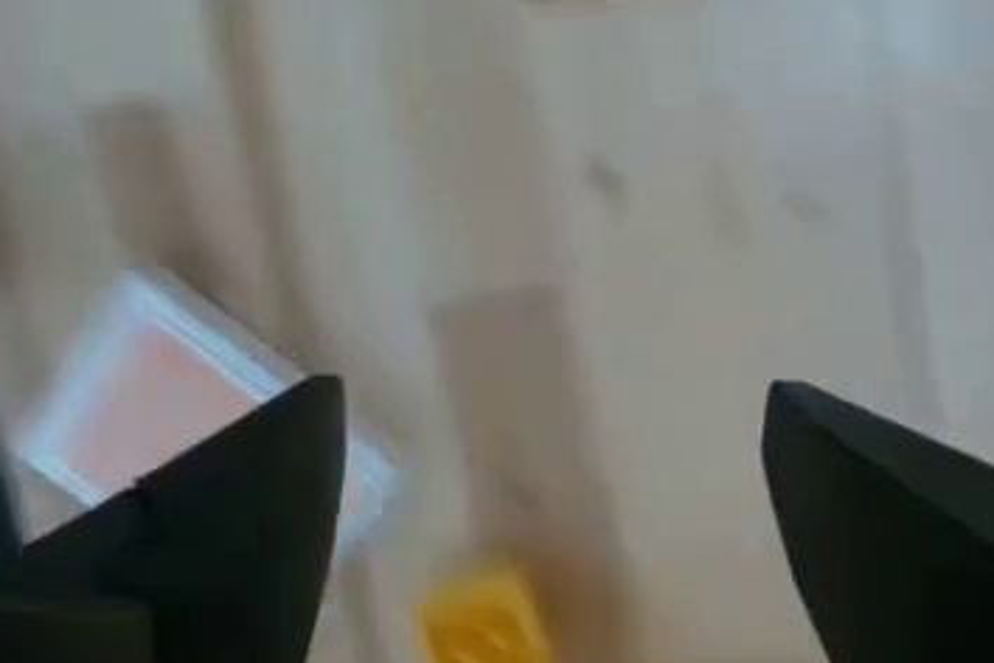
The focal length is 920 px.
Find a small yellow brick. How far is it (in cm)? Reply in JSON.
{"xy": [487, 647], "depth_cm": 25.6}
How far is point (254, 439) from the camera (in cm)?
8.6
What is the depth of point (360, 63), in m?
0.254
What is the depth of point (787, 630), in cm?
26.5
